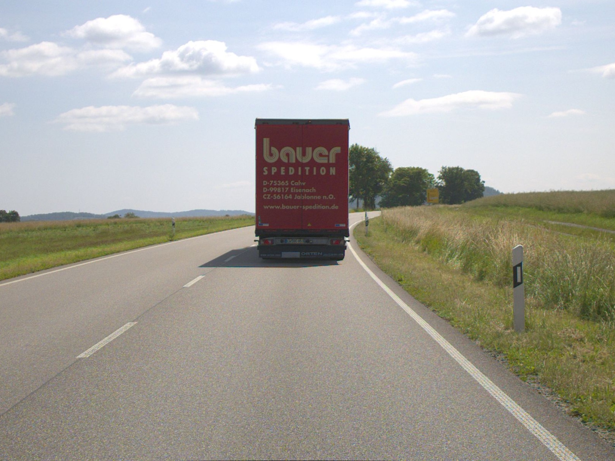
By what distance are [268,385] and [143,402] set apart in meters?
1.39

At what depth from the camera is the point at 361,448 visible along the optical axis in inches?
327

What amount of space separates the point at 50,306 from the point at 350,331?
5.74 meters

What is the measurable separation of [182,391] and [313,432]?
2202mm

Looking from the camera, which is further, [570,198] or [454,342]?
[570,198]

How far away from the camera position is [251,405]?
1005cm

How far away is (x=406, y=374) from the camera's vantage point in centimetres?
1215

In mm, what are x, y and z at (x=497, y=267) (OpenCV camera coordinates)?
(4114, 806, 28543)

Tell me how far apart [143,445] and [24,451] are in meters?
0.75

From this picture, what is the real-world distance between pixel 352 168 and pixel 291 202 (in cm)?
183

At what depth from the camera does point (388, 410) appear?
395 inches

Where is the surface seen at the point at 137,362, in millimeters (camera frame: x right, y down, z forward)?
(-1667, 1288, 12891)

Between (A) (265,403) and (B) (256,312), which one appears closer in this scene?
(A) (265,403)

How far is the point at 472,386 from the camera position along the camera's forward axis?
11.2m

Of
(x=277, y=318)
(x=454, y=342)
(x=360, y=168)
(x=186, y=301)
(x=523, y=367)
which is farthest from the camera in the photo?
(x=360, y=168)

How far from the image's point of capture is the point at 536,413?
9930mm

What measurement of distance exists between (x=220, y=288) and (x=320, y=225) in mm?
11111

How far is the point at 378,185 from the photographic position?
34.8m

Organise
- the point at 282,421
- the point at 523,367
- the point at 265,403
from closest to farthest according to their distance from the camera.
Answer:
the point at 282,421 → the point at 265,403 → the point at 523,367

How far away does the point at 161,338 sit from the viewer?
15.2 meters

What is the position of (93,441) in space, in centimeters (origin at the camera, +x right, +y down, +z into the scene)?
(-140, 137, 857)

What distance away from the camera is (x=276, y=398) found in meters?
10.7

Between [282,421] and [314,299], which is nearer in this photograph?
[282,421]
